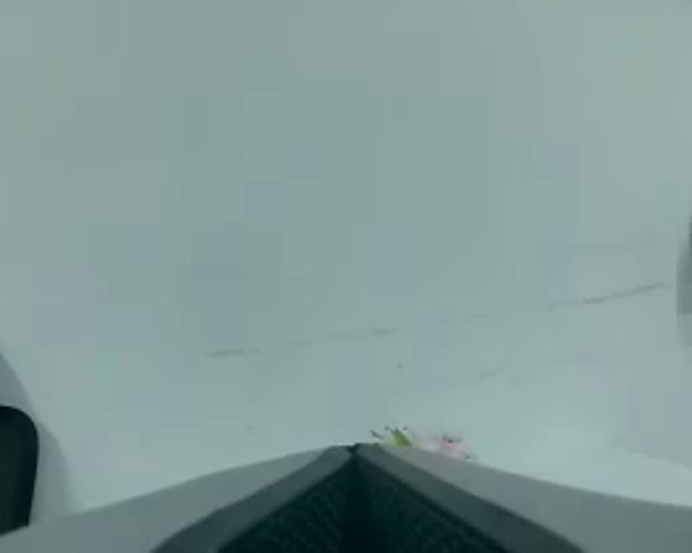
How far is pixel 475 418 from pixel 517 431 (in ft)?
0.304

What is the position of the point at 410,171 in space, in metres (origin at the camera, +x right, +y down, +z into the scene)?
(0.126, -0.204, 0.748)

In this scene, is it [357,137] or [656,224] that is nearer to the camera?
[357,137]

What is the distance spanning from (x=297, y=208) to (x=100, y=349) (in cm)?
43.6

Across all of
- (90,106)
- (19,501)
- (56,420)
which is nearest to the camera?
(19,501)

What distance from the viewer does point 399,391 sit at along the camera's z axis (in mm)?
676

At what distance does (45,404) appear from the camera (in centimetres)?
59.3

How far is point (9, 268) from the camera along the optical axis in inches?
24.38

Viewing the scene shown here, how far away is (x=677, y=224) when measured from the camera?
825 mm

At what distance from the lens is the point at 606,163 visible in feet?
2.690

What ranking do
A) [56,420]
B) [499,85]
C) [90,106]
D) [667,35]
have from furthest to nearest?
[667,35]
[499,85]
[90,106]
[56,420]

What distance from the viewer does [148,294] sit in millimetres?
650

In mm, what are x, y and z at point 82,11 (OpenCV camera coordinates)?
(-630, -633, 723)

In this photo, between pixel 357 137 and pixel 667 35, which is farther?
pixel 667 35

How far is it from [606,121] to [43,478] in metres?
1.439

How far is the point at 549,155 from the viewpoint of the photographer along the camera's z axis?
0.799 meters

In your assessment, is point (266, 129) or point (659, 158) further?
point (659, 158)

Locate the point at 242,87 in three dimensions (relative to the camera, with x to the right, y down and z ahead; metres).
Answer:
(-0.209, -0.383, 0.735)

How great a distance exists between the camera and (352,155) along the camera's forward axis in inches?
29.05

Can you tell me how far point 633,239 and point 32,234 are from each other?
1.271m

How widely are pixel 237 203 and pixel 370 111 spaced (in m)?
0.327

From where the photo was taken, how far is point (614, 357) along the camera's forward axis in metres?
0.740

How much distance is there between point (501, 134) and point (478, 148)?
7.3 cm
